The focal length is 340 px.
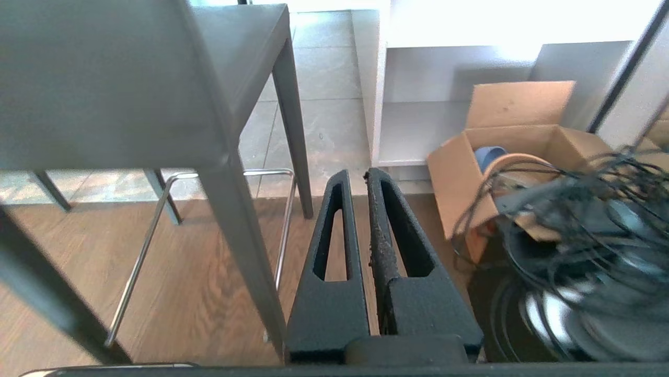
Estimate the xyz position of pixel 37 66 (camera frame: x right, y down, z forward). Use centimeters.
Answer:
(-22.5, -9.6, 25.9)

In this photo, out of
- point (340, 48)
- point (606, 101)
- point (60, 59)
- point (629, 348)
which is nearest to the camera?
point (60, 59)

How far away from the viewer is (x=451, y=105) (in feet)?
3.60

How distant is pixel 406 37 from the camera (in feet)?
2.28

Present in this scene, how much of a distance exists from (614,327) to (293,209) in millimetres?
723

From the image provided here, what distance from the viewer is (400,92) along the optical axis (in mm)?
1121

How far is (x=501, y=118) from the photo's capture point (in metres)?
0.82

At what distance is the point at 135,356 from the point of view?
713mm

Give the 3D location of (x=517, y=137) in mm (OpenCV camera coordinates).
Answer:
(476, -138, 849)

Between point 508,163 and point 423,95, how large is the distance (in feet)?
1.42

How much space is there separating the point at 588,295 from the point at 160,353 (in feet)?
2.55

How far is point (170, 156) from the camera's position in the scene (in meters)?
0.31

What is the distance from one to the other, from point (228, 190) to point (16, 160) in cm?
20.7

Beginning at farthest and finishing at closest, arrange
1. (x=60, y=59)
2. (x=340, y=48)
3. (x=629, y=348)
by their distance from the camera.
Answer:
1. (x=340, y=48)
2. (x=629, y=348)
3. (x=60, y=59)

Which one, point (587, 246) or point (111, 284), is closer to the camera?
point (587, 246)

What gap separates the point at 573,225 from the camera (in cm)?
49.0

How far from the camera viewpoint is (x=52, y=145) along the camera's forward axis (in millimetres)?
316

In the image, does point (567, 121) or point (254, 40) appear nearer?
point (254, 40)

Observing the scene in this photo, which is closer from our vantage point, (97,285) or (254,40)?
(254,40)

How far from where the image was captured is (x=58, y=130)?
30.3 cm

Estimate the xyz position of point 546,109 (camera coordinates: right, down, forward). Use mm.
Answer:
(514, -196, 788)

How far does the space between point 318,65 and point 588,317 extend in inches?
56.68

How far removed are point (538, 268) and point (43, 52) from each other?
59.1cm
